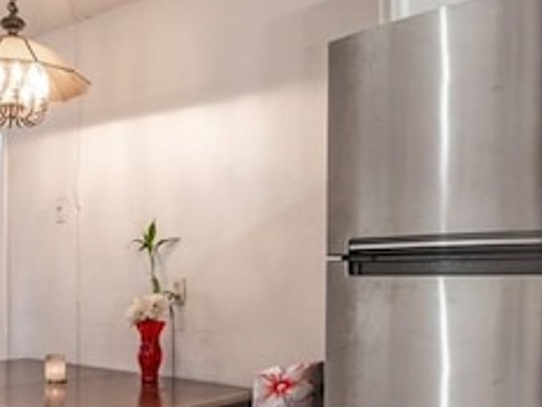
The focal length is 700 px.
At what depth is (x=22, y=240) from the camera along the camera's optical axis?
3457 millimetres

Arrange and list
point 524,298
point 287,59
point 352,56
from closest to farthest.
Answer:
point 524,298
point 352,56
point 287,59

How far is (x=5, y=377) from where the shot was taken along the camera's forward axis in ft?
8.61

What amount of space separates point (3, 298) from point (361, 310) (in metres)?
2.50

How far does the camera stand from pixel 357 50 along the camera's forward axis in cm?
173

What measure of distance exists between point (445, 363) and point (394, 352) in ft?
0.36

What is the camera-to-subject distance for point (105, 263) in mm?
3096

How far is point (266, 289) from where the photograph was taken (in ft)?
8.56

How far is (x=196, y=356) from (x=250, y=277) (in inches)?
16.2

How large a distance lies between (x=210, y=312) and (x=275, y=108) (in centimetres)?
82

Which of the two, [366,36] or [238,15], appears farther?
[238,15]

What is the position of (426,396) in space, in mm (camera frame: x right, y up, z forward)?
(316, -411, 1531)

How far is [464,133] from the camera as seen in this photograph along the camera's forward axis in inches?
61.8

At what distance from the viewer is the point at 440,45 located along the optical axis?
162 cm

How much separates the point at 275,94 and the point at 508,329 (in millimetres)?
1450

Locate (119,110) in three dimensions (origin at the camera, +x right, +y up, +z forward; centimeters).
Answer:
(-69, 42, 314)

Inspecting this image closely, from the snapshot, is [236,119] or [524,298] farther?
[236,119]

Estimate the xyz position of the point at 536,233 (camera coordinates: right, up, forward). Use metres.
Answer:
(0.49, -0.07, 1.47)

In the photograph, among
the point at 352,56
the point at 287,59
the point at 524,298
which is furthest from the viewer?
the point at 287,59

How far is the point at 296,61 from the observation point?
2.65 meters

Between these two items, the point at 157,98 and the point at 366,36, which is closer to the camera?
the point at 366,36

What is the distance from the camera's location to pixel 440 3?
2.05 metres

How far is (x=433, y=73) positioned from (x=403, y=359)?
615 millimetres
